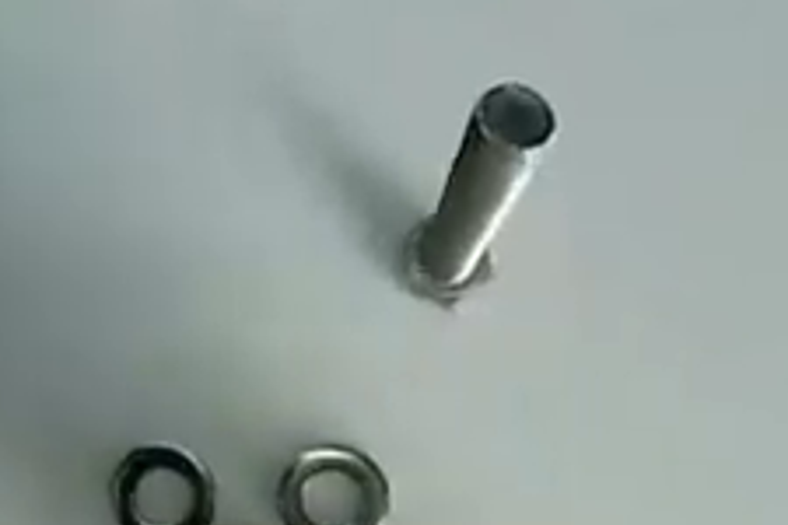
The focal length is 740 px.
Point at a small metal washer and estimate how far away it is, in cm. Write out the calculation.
Pixel: (320, 463)
Edges: (278, 500), (390, 500)
Span in the image = 390 - 278 = 112 px
Real span ≈ 1.9 cm
Depth = focal length * real span / span in the image = 740 * 1.9 / 112 = 12.6 cm
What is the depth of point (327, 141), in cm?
14.0
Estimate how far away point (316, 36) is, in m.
0.144
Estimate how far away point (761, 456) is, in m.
0.130
